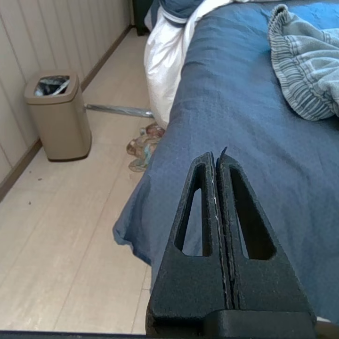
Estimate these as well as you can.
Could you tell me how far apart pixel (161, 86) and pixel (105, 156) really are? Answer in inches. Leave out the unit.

18.0

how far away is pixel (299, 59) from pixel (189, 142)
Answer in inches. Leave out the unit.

10.1

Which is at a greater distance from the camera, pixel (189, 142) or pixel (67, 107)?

pixel (67, 107)

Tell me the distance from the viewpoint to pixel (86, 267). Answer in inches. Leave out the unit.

41.3

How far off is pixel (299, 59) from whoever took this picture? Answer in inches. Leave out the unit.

19.8

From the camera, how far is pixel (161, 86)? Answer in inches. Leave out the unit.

43.8

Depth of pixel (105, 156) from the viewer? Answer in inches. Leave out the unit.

55.2

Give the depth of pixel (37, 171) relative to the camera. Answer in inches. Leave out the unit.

52.8

